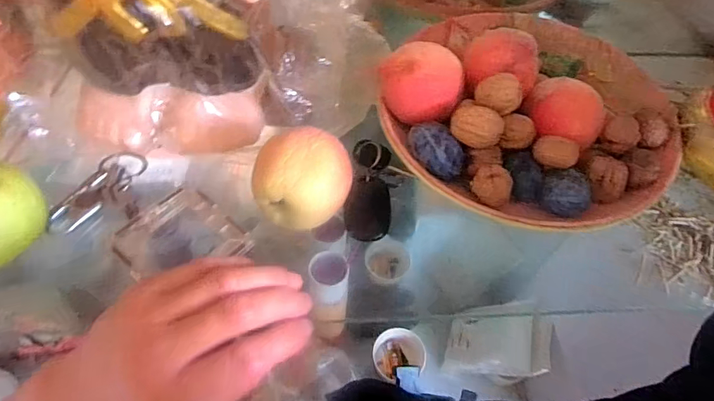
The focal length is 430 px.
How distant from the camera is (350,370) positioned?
87.0 centimetres

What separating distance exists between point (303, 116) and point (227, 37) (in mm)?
87

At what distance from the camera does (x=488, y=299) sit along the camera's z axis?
96.3cm

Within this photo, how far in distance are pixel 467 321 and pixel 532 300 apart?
0.527 ft

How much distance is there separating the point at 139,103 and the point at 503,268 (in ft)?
2.659

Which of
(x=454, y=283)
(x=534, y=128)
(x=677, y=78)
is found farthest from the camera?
(x=454, y=283)

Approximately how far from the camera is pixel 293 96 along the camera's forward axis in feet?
1.145

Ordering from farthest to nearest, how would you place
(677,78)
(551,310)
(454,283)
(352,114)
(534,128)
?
1. (454,283)
2. (551,310)
3. (677,78)
4. (352,114)
5. (534,128)

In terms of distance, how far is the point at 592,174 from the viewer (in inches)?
12.89

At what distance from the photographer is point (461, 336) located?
0.993 metres

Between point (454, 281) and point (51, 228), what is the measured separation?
85.3 cm

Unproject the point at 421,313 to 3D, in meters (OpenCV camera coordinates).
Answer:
(0.158, 0.274, 1.046)

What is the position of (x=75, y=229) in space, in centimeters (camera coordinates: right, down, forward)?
(-20.3, 2.1, 31.1)

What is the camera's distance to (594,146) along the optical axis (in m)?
0.339

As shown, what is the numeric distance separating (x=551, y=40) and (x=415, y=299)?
29.24 inches

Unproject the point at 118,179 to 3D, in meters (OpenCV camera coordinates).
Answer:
(-0.184, -0.016, 0.332)

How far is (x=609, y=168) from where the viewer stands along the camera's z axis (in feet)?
1.069

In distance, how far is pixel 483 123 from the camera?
0.312 metres

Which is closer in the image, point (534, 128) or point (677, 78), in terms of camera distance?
point (534, 128)

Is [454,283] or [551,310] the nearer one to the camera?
[551,310]

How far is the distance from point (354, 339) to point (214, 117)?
84.8cm

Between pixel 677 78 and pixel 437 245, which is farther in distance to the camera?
pixel 437 245

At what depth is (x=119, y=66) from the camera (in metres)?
0.307
